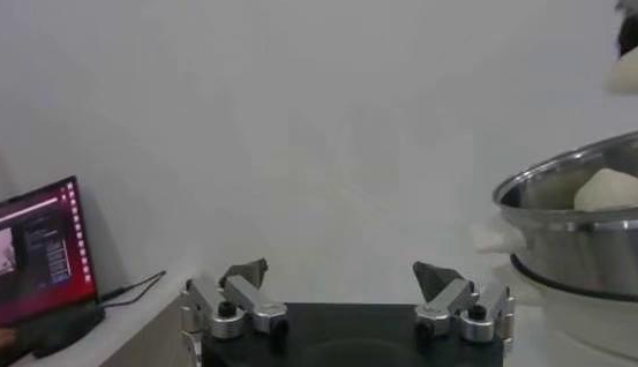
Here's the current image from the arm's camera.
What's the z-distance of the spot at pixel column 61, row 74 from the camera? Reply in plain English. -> Roughly 747 mm.
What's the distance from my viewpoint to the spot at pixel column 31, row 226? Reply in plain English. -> I'd say 743 mm.
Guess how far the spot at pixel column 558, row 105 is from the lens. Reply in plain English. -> Roughly 645 mm.
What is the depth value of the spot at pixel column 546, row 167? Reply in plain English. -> The camera is 472 mm from the spot at pixel column 546, row 167.
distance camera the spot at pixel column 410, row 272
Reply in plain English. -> It's roughly 708 mm from the lens.
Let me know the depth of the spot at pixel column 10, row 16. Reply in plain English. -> 745 mm.
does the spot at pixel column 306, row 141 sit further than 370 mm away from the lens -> yes
